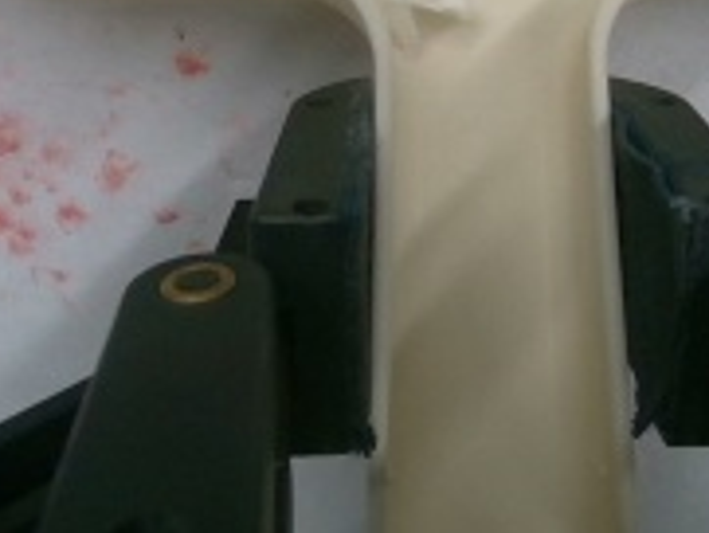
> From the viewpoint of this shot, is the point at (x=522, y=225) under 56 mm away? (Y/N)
N
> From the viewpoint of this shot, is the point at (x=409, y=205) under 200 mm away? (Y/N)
Y
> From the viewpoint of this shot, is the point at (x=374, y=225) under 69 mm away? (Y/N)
N
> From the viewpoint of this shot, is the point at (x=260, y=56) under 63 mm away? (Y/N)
N
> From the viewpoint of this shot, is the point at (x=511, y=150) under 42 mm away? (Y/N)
N
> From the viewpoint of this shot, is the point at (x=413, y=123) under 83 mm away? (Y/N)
N
